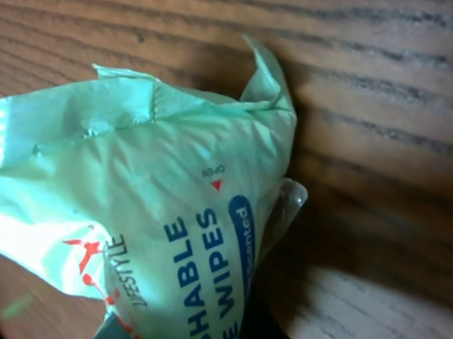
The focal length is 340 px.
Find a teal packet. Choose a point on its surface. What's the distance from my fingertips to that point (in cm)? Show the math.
Where the fingertips would meet: pixel (191, 284), depth ≈ 9.5 cm
Teal packet: pixel (107, 176), depth ≈ 6.4 cm
Forward = object depth − fingertip depth = 6.4 − 9.5 = -3.1 cm
Right of the fingertips ≈ -1.6 cm
Down from the fingertips ≈ -3.2 cm
Total distance = √(forward² + right² + down²) = √((-3.1)² + (-1.6)² + (-3.2)²) = 4.7 cm
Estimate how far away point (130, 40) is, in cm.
10.9
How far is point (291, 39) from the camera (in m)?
0.077
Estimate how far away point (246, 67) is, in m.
0.087
